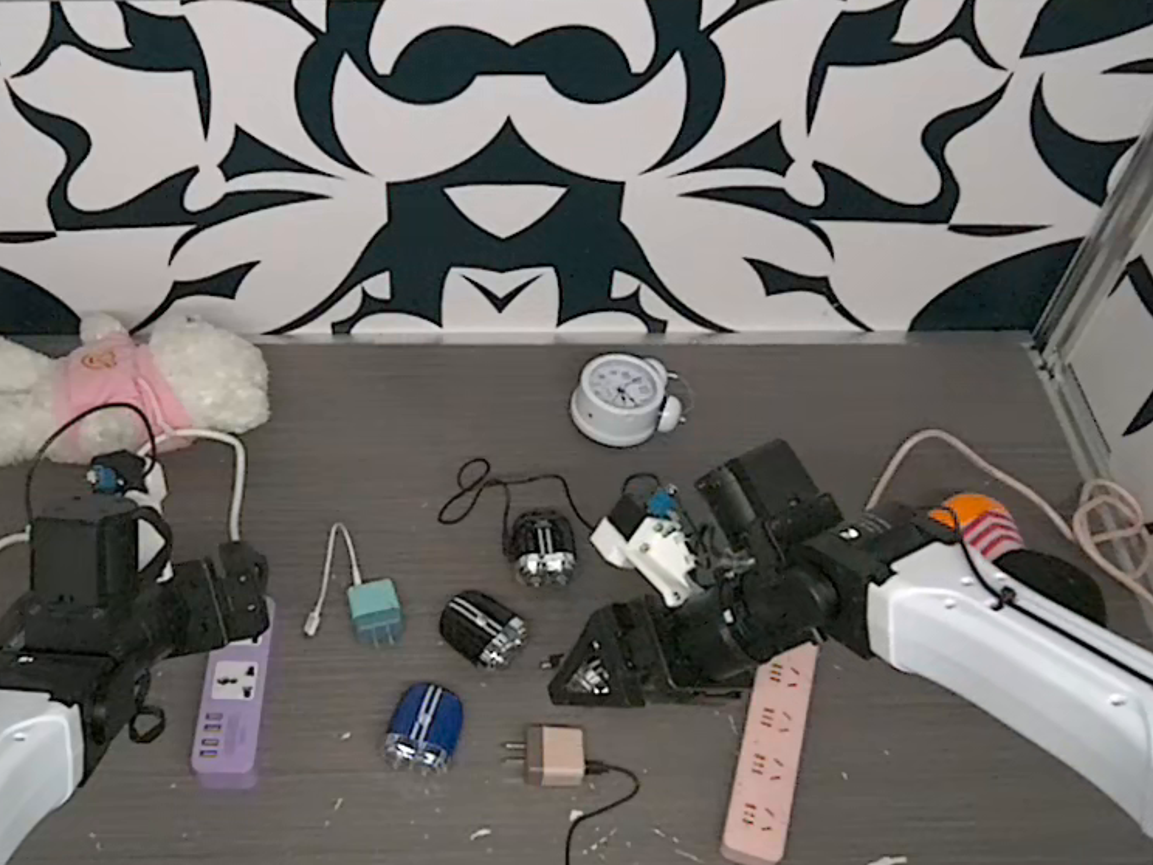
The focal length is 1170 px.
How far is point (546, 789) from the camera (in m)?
0.913
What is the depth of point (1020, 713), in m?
0.553
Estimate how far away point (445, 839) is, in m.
0.900
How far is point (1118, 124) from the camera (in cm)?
107.8
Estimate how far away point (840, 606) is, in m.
0.638
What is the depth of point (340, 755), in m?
0.926
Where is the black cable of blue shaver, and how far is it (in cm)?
(595, 765), 92.1 cm
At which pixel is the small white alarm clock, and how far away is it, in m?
(619, 400), 1.124 m
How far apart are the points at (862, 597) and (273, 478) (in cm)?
60.7
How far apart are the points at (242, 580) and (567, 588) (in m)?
0.327
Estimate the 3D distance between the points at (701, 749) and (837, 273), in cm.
55.2
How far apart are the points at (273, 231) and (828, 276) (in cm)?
57.1
